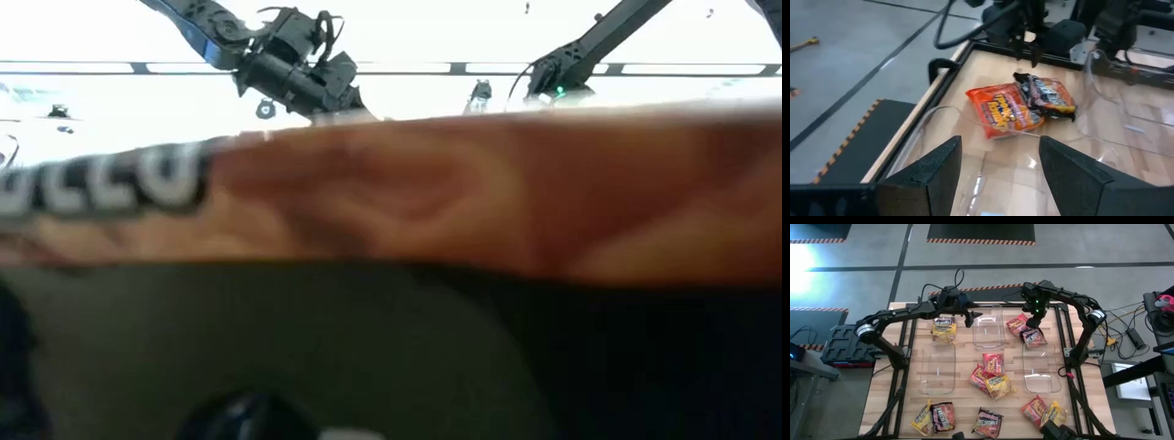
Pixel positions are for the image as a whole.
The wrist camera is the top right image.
Prompt: Give me the fingertip distance to the red packet near (999, 111). Round it. Reply in plain English.
Response: The red packet near (999, 111) sits 26 cm from the gripper's fingertips.

